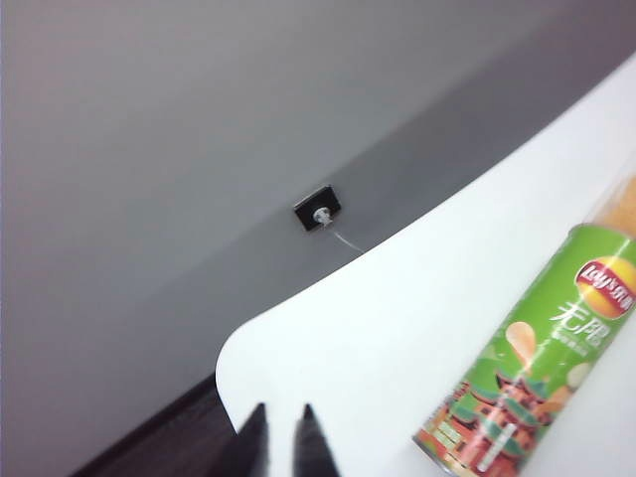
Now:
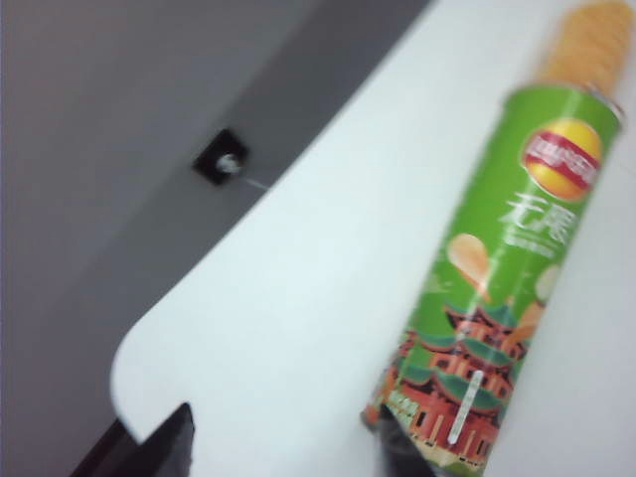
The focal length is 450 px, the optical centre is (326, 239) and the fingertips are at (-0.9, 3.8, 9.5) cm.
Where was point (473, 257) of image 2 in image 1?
[525, 341]
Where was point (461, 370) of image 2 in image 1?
[499, 420]
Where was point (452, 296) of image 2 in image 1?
[503, 364]
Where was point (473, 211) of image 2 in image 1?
[531, 306]
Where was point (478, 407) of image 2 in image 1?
[506, 451]
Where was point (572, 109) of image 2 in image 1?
[623, 252]
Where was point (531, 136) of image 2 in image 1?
[587, 264]
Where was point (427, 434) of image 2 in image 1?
[464, 459]
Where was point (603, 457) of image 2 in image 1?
out of view
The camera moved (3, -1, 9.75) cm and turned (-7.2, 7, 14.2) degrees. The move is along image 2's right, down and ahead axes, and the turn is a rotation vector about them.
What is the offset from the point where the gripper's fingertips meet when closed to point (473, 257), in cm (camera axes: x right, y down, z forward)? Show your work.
Match in image 1: (525, 341)
Lens distortion: small
Corrected for the turn = (525, 341) rotated by (7.2, -7, -14.2) degrees = (471, 238)
Parallax in y = 238 − 257 = -19 px
Pixels from centre = 238 − 239 = -1 px
Depth = (focal length × move down − pixels from centre × move ahead) ÷ parallax = (450 × (-1) − (-1) × 9.75) ÷ (-19) = (-450 − (-9.75)) ÷ (-19) = -440.25 ÷ (-19) = 23.2 cm
Right of the camera = (x − centre x) × depth ÷ focal length = (473 − 326) × 23.2 ÷ 450 = 7.6 cm
Down from the camera = (y − centre y) × depth ÷ focal length = (257 − 239) × 23.2 ÷ 450 = 0.9 cm
From the fingertips = (right, down, depth) − fingertips = (7.6, 0.9, 23.2) − (-0.9, 3.8, 9.5) = (8.5, -2.9, 13.7) cm
Between the fingers? no
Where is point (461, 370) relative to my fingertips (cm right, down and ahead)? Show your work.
Match in image 1: (499, 420)
Lens distortion: small
Corrected for the turn = (499, 420) rotated by (7.2, -7, -14.2) degrees = (463, 314)
Parallax in y = 314 − 370 = -56 px
Pixels from centre = 314 − 239 = 75 px
Depth = (focal length × move down − pixels from centre × move ahead) ÷ parallax = (450 × (-1) − 75 × 9.75) ÷ (-56) = (-450 − 731.25) ÷ (-56) = -1181.25 ÷ (-56) = 21.1 cm
Right of the camera = (x − centre x) × depth ÷ focal length = (461 − 326) × 21.1 ÷ 450 = 6.3 cm
Down from the camera = (y − centre y) × depth ÷ focal length = (370 − 239) × 21.1 ÷ 450 = 6.1 cm
From the fingertips = (right, down, depth) − fingertips = (6.3, 6.1, 21.1) − (-0.9, 3.8, 9.5) = (7.2, 2.3, 11.6) cm
Between the fingers? no
